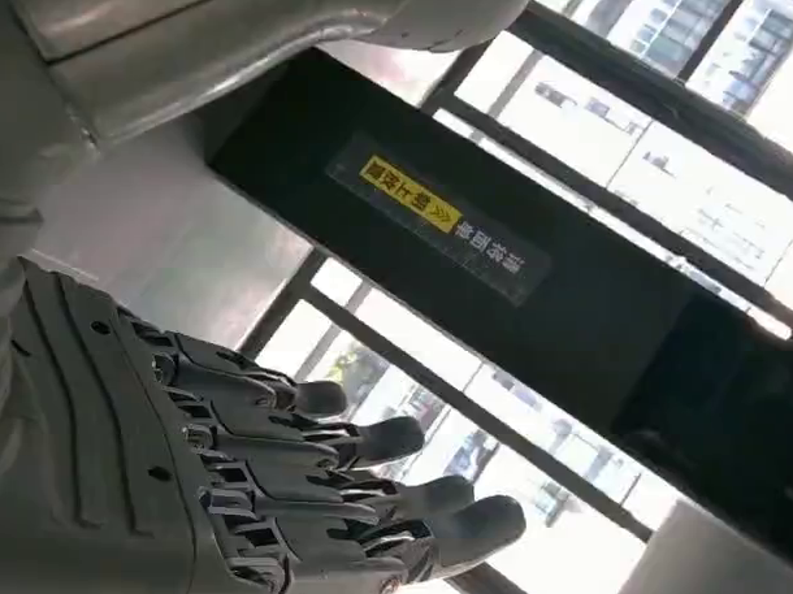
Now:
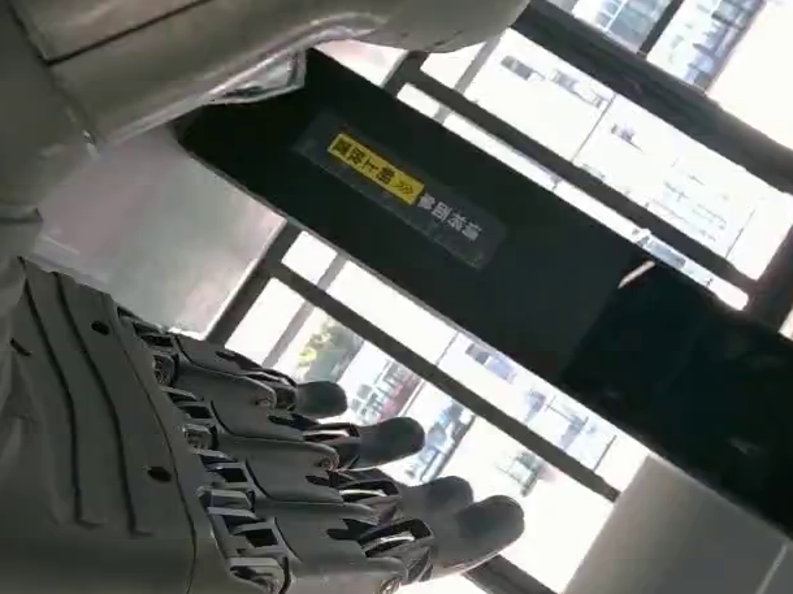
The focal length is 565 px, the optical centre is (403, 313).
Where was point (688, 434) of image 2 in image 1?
[748, 492]
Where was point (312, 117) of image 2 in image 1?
[345, 140]
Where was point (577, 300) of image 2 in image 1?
[625, 340]
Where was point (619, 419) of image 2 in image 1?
[671, 472]
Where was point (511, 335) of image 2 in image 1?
[552, 376]
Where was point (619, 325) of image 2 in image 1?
[671, 368]
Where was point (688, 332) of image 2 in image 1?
[748, 377]
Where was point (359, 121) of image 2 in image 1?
[392, 144]
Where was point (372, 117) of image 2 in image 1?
[405, 140]
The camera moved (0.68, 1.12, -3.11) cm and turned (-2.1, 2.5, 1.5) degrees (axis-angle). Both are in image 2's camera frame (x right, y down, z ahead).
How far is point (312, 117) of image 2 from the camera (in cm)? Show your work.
Same point in image 1: (345, 140)
Lens distortion: small
Corrected for the turn = (345, 140) rotated by (2.1, -2.5, -1.5) degrees = (314, 118)
Disparity in x = 314 - 312 = 2 px, too small to triangulate
Depth ≈ 51.6 cm
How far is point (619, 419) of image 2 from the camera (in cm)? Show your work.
Same point in image 1: (671, 472)
Lens distortion: small
Corrected for the turn = (671, 472) rotated by (2.1, -2.5, -1.5) degrees = (643, 441)
Disparity in x = 643 - 619 = 24 px
Pixels from centre = 643 - 403 = 240 px
Depth = (focal length × move right - pixels from centre × move ahead) / disparity = (565 × 0.68 - 240 × (-3.11)) / 24 = (384.2 - (-746.4)) / 24 = 1130.6 / 24 = 47.1 cm
